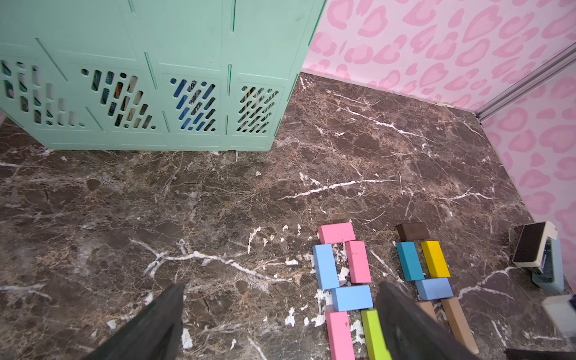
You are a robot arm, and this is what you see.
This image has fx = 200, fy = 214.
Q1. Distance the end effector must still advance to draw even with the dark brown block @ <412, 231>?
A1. about 0.244 meters

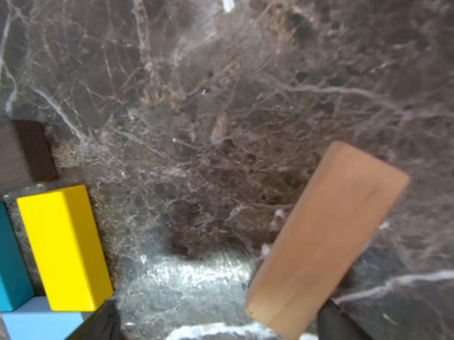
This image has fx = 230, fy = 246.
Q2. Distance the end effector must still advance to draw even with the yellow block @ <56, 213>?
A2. about 0.027 meters

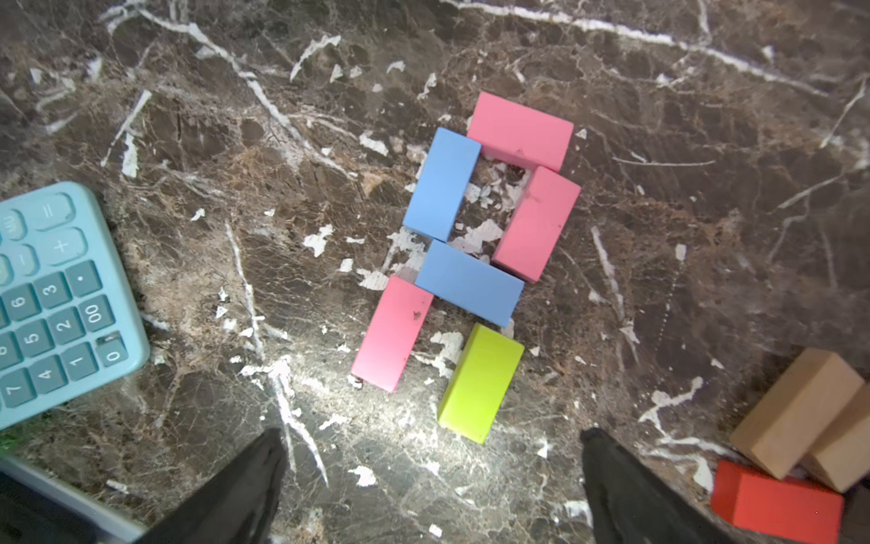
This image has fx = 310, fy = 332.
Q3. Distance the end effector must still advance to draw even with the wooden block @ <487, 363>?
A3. about 0.077 meters

